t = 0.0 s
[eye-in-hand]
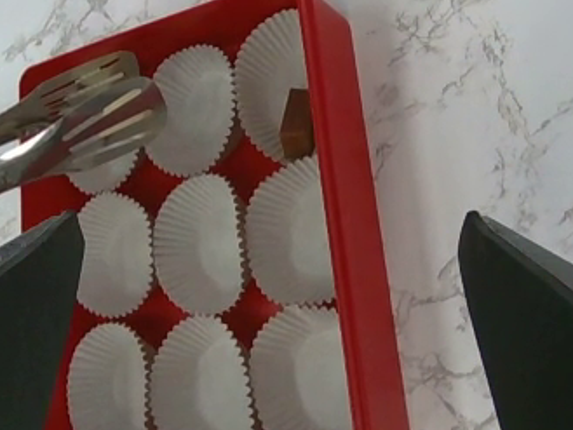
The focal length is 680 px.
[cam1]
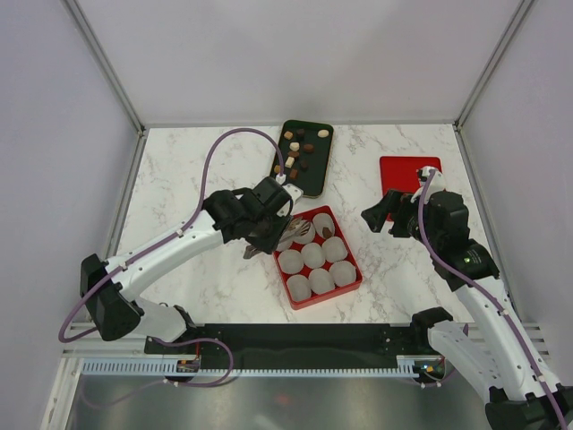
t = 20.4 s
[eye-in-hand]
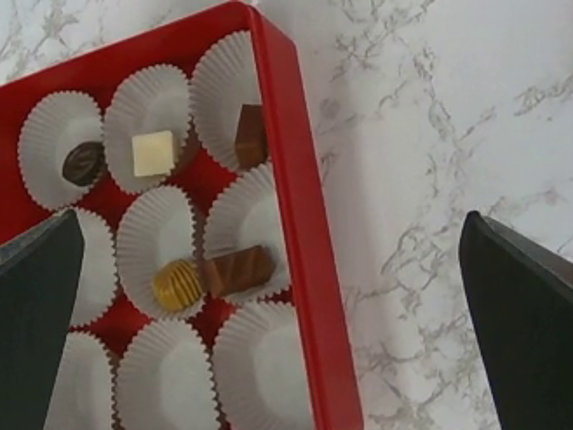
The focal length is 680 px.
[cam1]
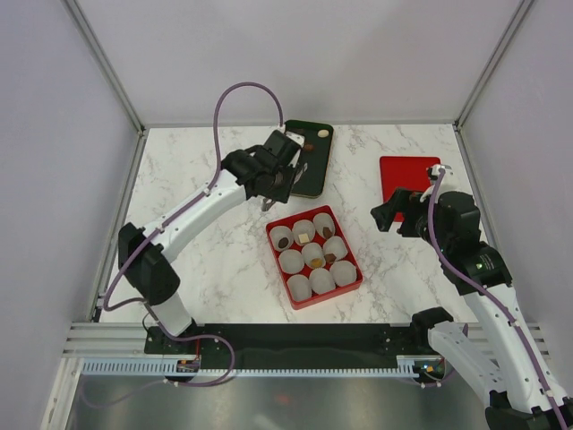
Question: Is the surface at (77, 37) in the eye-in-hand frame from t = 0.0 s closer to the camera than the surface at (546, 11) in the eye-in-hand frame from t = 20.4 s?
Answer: no

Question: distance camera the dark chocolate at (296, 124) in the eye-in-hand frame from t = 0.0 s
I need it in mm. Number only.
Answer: 372

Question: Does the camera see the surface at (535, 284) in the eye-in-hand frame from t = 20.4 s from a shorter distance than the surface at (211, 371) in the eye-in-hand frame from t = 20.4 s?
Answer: yes

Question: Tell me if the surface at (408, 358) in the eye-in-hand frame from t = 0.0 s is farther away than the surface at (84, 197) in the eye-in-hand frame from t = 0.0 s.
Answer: no

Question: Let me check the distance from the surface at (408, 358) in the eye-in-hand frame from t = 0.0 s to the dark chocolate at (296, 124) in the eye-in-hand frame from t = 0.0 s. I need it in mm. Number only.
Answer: 135

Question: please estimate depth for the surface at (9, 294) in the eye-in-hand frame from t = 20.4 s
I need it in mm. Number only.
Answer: 112

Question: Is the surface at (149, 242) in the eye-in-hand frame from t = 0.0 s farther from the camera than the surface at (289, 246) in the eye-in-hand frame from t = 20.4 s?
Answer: yes

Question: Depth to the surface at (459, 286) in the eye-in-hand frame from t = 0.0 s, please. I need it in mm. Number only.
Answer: 348

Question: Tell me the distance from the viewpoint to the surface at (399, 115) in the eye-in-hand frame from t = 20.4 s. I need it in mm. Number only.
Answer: 392

